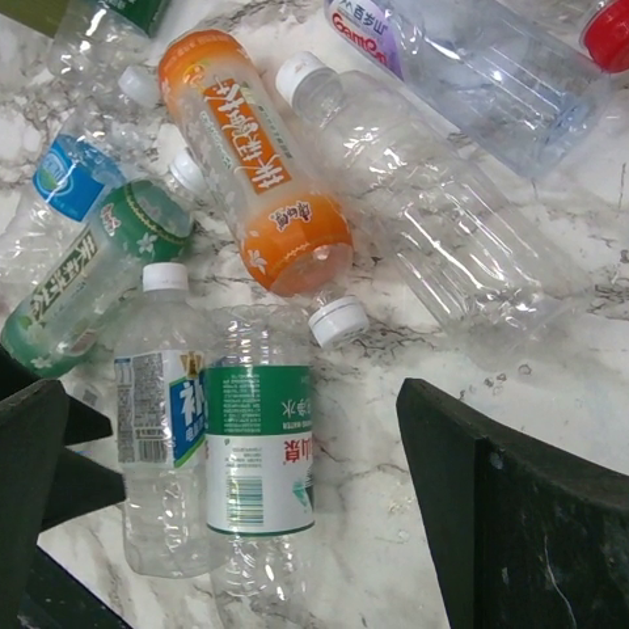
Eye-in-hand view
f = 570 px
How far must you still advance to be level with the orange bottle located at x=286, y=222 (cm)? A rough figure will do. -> 15
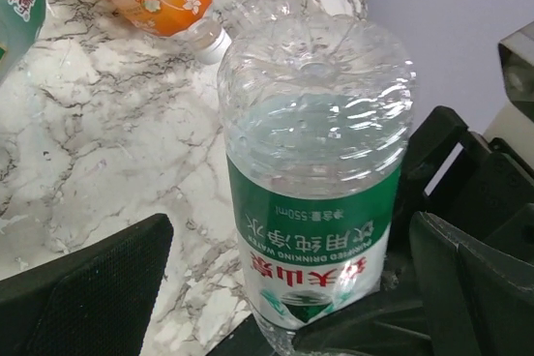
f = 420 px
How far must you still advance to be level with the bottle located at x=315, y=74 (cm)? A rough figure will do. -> 2
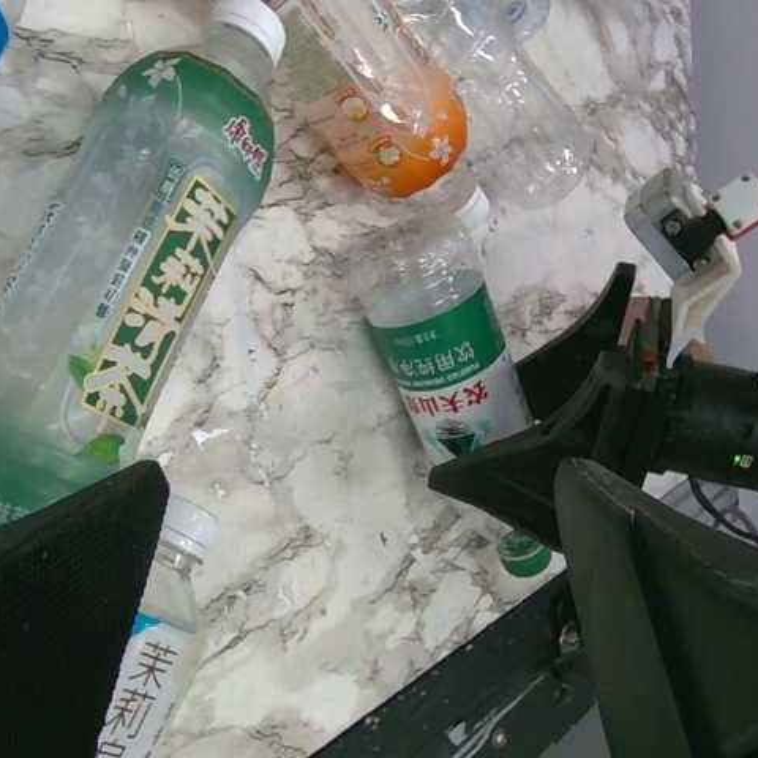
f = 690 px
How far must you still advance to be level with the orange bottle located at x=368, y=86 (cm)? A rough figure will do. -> 21
